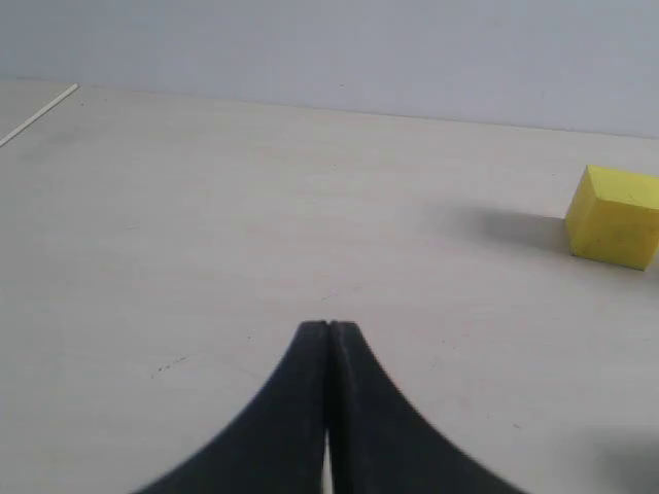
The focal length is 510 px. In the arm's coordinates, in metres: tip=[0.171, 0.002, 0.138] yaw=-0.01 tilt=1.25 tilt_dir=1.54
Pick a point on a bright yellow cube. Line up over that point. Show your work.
Bright yellow cube: at (612, 220)
Where the gripper would land: below the image
Error right in the image ≈ 0.239 m
Error up in the image ≈ 0.253 m
Image right, in the arm's axes = (cos(yaw), sin(yaw)) = (cos(-0.01), sin(-0.01)) = (1.000, -0.010)
Image up, in the arm's axes = (-sin(yaw), cos(yaw)) = (0.010, 1.000)
Move = error right × image right + error up × image up = 0.239 × (1.000, -0.010) + 0.253 × (0.010, 1.000) = (0.242, 0.251) m
Goal = tip + move = (0.171, 0.002) + (0.242, 0.251) = (0.413, 0.253) m
Distance to move = √(0.242² + 0.251²) = 0.349 m
Lined up before the move (within 0.02 m)? 0.349 ≥ 0.02, so no
